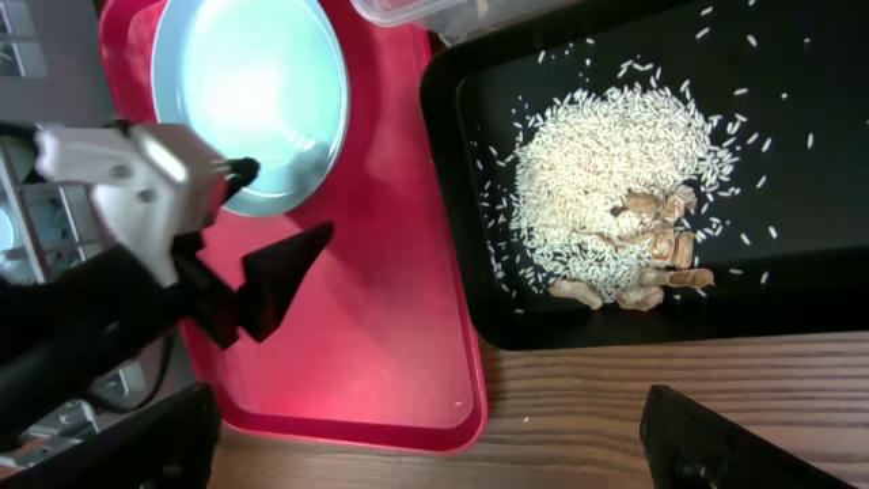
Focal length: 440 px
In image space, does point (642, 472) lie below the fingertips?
yes
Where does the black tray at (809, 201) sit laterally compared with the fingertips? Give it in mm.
right: 203 millimeters
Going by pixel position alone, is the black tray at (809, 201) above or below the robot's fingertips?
above
